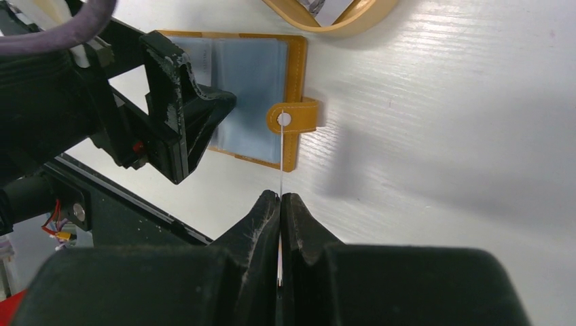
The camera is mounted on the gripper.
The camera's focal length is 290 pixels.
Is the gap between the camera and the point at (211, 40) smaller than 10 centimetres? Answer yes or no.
No.
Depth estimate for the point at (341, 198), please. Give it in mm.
Approximately 227 millimetres.
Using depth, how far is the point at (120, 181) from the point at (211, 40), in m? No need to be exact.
Approximately 0.24 metres.
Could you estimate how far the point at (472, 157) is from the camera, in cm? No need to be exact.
Approximately 18 centimetres.
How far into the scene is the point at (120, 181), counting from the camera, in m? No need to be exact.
Approximately 0.38 metres.
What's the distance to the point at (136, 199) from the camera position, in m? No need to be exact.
Approximately 0.38 metres.
